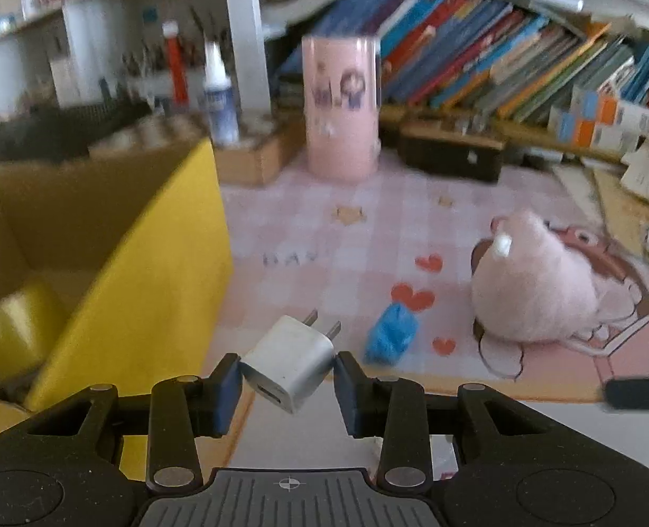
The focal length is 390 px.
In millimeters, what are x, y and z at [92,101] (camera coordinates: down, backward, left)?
(-324, -636, 451)

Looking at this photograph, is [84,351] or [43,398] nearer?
[43,398]

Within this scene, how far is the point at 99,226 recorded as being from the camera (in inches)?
11.54

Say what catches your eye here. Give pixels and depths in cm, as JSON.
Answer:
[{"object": "wooden chessboard box", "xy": [258, 156], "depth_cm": 41.7}, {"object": "spray bottle", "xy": [218, 98], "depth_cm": 40.1}, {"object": "open yellow cardboard box", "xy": [141, 272], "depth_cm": 16.7}, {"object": "white plug adapter", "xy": [289, 370], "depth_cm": 13.3}, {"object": "dark case", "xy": [448, 156], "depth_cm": 43.5}, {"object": "pink canister", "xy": [340, 113], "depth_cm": 39.2}]

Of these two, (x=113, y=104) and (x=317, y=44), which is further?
(x=113, y=104)

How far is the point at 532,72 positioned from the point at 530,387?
0.47 m

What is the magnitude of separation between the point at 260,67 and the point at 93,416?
53.0cm

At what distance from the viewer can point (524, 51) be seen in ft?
1.51

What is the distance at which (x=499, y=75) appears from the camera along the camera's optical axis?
49.8 centimetres

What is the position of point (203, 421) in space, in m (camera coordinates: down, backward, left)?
(0.040, -0.091, 0.030)

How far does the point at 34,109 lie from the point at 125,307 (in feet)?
3.26

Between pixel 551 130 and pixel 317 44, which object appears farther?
pixel 551 130

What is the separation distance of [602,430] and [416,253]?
21.2 centimetres

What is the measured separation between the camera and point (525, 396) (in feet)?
0.72

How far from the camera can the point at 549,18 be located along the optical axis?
41.7 centimetres

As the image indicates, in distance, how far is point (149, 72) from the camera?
671mm

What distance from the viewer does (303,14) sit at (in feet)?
1.55

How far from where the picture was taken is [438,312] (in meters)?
0.28
